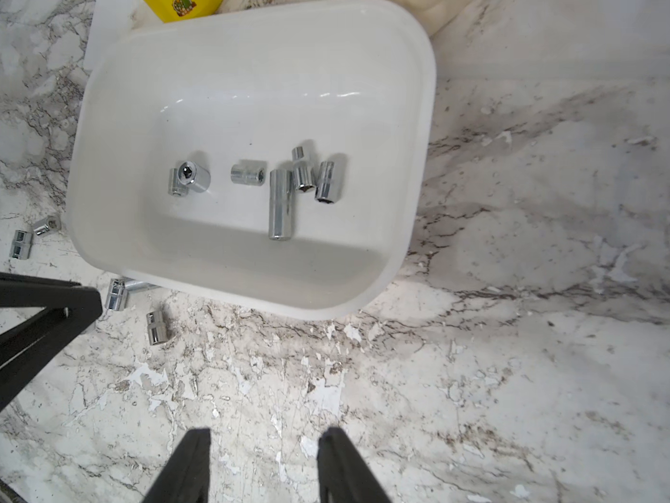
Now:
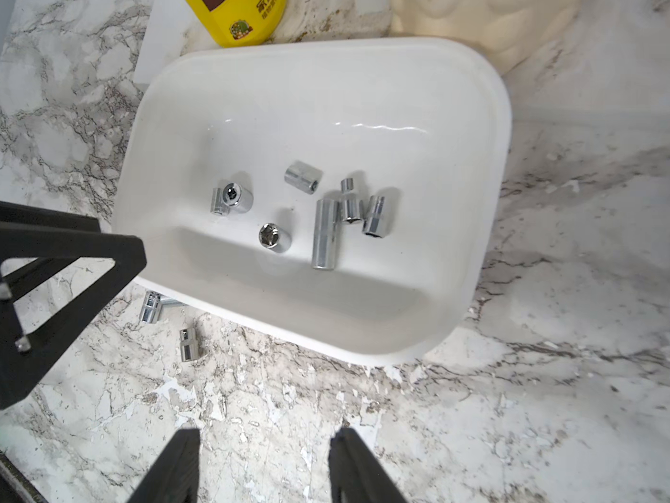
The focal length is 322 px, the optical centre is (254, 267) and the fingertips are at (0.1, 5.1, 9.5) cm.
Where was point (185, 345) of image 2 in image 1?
[152, 328]
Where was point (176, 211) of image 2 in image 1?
[135, 197]
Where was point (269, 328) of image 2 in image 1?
[234, 298]
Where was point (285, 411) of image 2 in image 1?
[254, 382]
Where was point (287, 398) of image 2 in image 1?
[255, 369]
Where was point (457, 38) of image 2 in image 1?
out of view
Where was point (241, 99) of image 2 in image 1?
[190, 77]
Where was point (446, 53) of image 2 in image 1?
[375, 12]
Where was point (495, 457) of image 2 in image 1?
[449, 401]
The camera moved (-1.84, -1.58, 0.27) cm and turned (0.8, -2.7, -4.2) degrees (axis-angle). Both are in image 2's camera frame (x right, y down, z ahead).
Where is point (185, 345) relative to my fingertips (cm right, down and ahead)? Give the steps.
Same point in image 1: (152, 328)
Lens distortion: small
Corrected for the turn = (152, 328) rotated by (-0.8, 2.7, 4.2) degrees = (164, 325)
Shift in x = 164 - 185 = -21 px
Pixels from centre = 164 - 254 = -90 px
Depth = (focal length * move right - pixels from centre * move ahead) / shift = (322 * (-1.84) - (-90) * 0.27) / (-21) = (-592.48 - (-24.3)) / (-21) = -568.18 / (-21) = 27.1 cm
Right of the camera ~ -5.8 cm
Down from the camera ~ 6.2 cm
From the fingertips = (right, down, depth) - fingertips = (-5.8, 6.2, 27.1) - (0.1, 5.1, 9.5) = (-5.9, 1.1, 17.6) cm
Would the fingertips close on that exact spot? no
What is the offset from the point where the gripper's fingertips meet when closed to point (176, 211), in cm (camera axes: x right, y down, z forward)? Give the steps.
Same point in image 1: (135, 197)
Lens distortion: small
Corrected for the turn = (135, 197) rotated by (-0.8, 2.7, 4.2) degrees = (157, 195)
Shift in x = 157 - 176 = -19 px
Pixels from centre = 157 - 254 = -97 px
Depth = (focal length * move right - pixels from centre * move ahead) / shift = (322 * (-1.84) - (-97) * 0.27) / (-19) = (-592.48 - (-26.19)) / (-19) = -566.29 / (-19) = 29.8 cm
Right of the camera ~ -7.2 cm
Down from the camera ~ -4.8 cm
From the fingertips = (right, down, depth) - fingertips = (-7.2, -4.8, 29.8) - (0.1, 5.1, 9.5) = (-7.3, -9.9, 20.3) cm
Would the fingertips close on that exact spot? no
